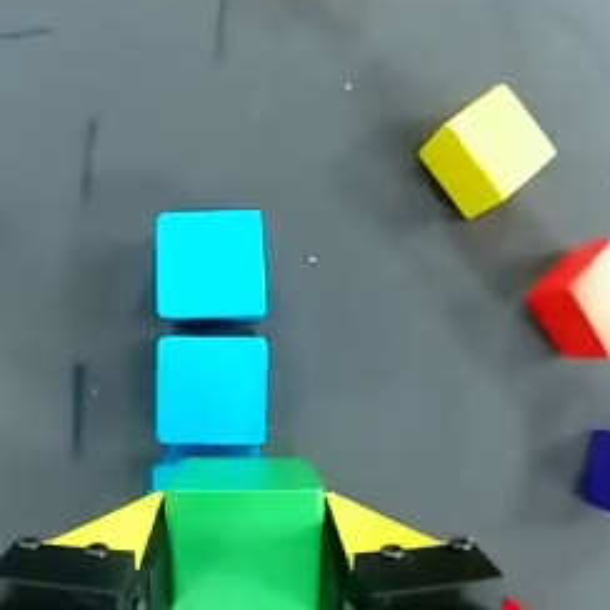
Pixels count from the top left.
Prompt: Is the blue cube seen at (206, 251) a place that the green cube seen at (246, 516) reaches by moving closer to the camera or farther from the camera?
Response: farther

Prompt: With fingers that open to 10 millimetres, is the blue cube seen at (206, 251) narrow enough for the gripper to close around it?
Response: no

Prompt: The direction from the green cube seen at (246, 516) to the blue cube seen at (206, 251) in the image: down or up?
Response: up

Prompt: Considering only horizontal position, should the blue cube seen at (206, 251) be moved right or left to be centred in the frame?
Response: right

